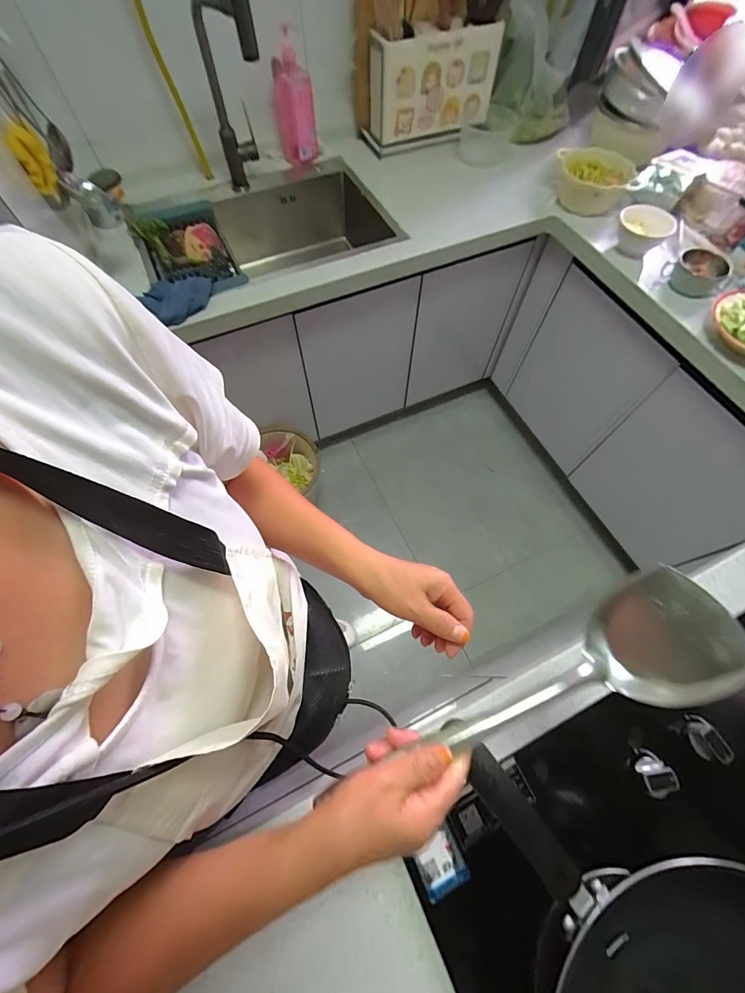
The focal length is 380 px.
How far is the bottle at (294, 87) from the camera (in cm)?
99.3
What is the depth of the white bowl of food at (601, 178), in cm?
105.5
